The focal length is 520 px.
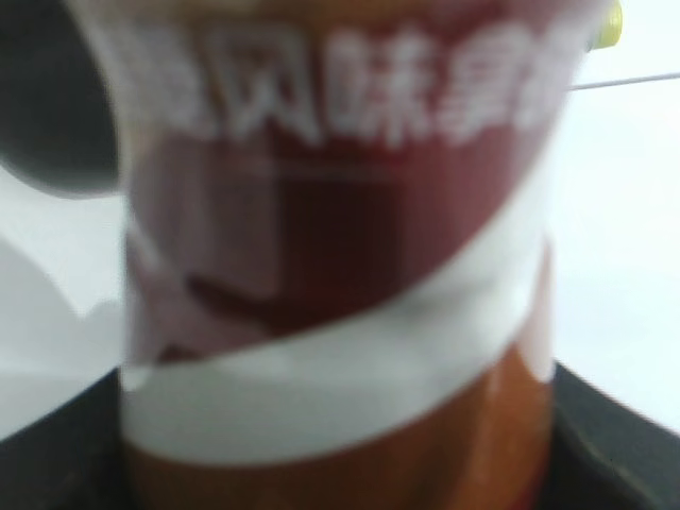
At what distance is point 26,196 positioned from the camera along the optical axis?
0.167 meters

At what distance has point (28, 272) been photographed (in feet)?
0.542

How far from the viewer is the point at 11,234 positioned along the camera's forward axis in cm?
16.0

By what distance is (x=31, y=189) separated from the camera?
0.554 feet

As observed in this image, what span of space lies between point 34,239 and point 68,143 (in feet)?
0.118

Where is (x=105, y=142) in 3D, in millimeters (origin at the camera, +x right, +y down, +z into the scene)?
(-71, -28, 158)

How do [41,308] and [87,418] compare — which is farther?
[41,308]

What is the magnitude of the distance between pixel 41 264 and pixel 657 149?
12.41 inches

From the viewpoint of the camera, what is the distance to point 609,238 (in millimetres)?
302

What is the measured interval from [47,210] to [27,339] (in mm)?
42

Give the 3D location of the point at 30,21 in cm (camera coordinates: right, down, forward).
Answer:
(-8.0, -5.5, 13.5)

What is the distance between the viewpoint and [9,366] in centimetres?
15.5

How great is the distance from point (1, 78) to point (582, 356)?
0.300 m

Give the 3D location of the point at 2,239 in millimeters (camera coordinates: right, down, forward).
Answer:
(-101, 1, 157)

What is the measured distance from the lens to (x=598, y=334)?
29.9cm

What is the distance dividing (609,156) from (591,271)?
6.7cm

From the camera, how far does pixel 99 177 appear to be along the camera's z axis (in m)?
0.173

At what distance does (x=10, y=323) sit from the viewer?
157 millimetres

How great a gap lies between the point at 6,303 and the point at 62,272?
0.073ft
